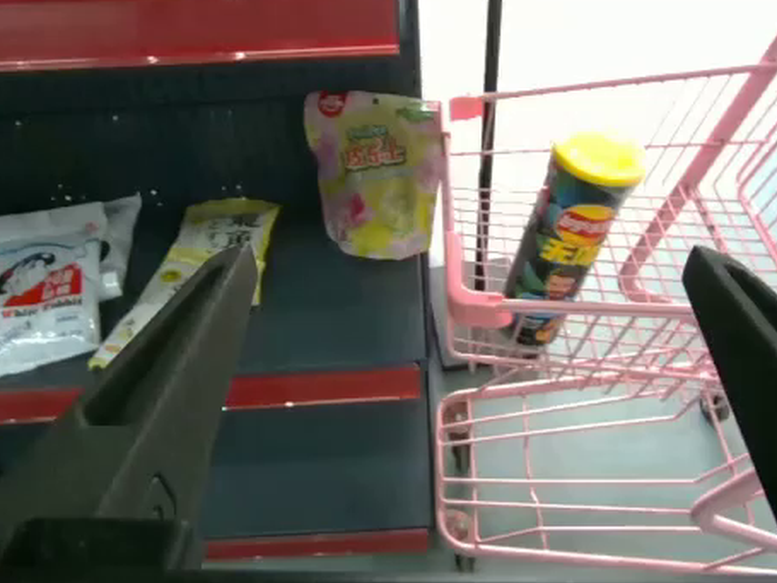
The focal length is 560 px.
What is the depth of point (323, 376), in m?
0.64
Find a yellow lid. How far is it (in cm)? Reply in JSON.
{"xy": [600, 158], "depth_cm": 38.9}
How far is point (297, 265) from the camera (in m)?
0.73
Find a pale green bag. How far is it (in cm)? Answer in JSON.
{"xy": [376, 170], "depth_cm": 67.4}
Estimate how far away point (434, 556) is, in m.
0.96
